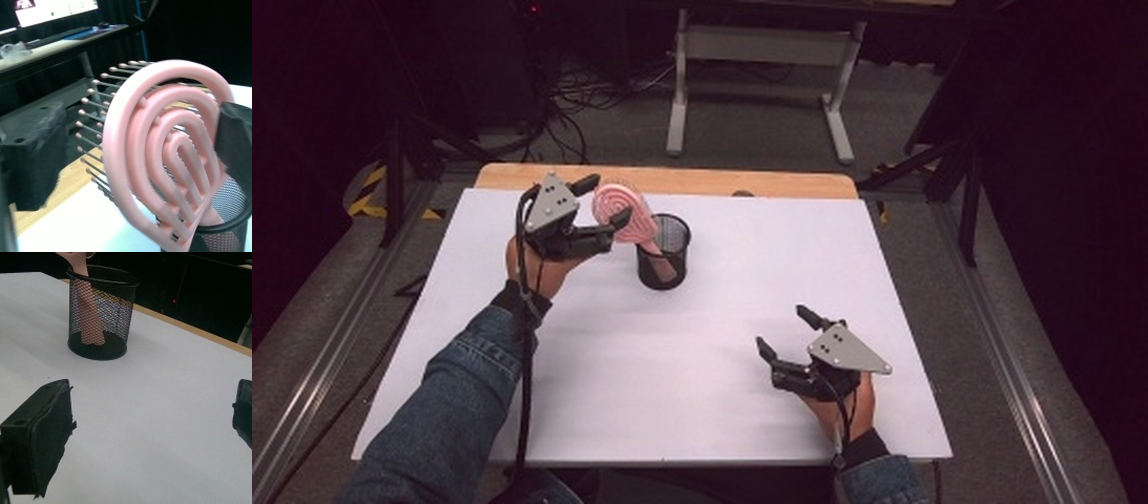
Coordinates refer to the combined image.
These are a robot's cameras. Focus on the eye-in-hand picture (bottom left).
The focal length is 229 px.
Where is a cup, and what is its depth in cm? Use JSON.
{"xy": [102, 315], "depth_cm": 26.7}
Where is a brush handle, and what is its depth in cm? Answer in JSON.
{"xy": [86, 310], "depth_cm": 26.5}
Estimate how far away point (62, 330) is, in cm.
35.1
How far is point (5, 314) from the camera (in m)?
0.362
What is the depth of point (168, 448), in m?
0.196
